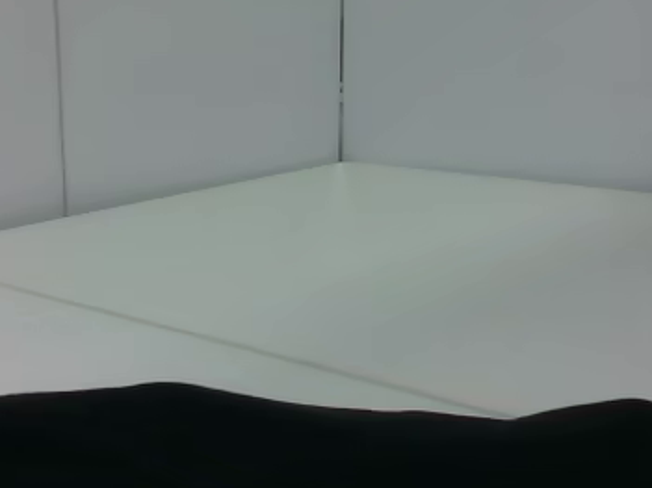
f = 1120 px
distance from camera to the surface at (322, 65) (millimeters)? 1250
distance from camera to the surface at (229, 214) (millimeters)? 1014
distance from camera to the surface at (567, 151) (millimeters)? 1126
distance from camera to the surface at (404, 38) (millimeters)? 1213
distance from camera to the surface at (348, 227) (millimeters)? 955
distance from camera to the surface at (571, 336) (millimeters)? 654
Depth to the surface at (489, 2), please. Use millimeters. 1143
